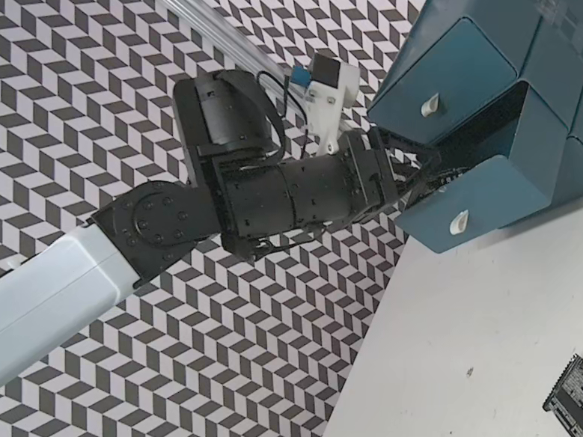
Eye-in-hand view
the spot at pixel x=363, y=193 depth estimate: 18.2 inches
distance from the spot at pixel x=506, y=382 to the spot at pixel x=359, y=436: 9.8 inches
the spot at pixel x=506, y=382 depth (from camera): 17.0 inches
distance between the spot at pixel x=363, y=193 and the spot at pixel x=426, y=321: 9.8 inches
distance from the spot at pixel x=135, y=404 to the spot at pixel x=279, y=6: 23.5 inches
